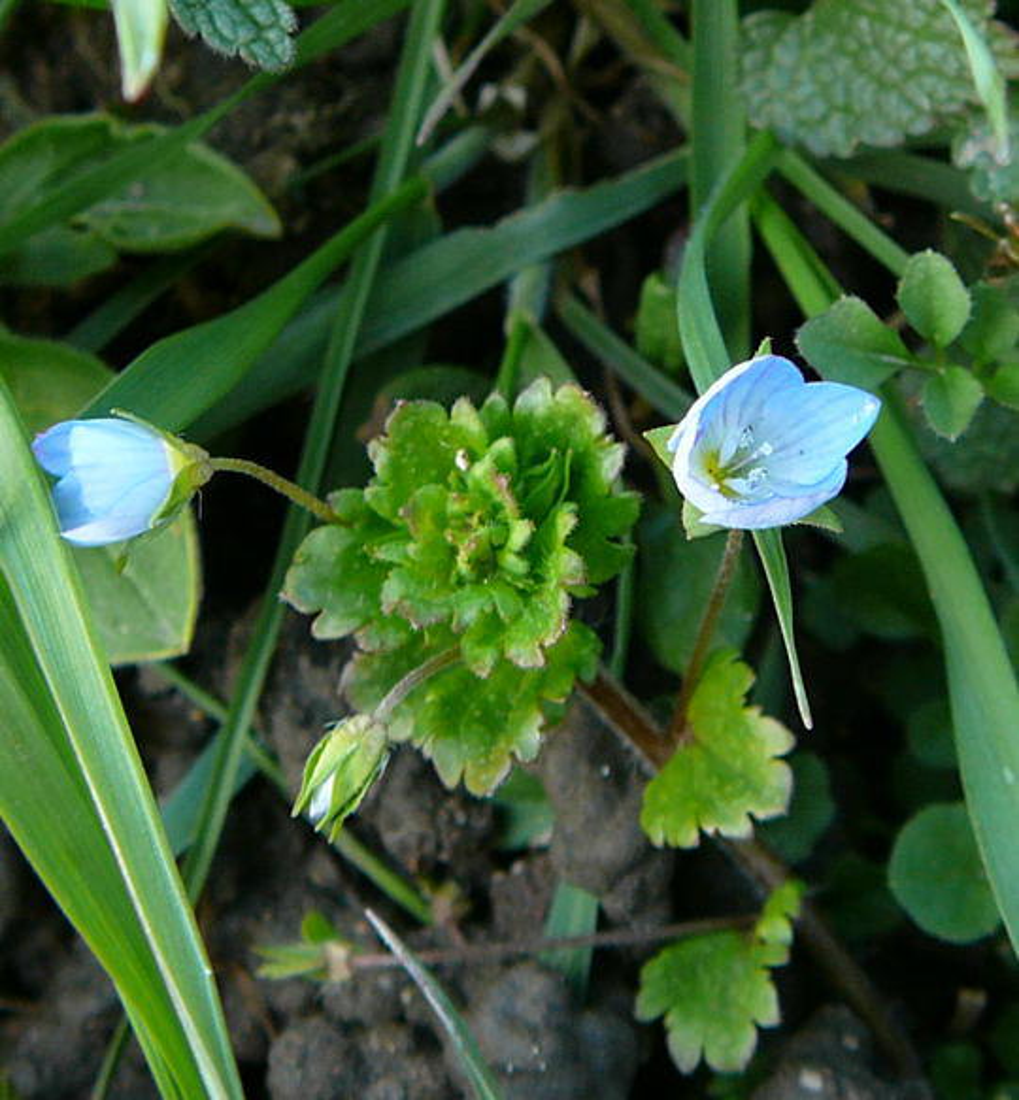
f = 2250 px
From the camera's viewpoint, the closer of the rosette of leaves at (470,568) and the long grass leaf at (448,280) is the rosette of leaves.
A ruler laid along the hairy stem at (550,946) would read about 2.3 centimeters.
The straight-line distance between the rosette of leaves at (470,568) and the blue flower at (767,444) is 1.7 centimeters.
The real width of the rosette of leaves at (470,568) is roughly 2.1 centimeters.
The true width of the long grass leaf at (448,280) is 0.4 centimeters.
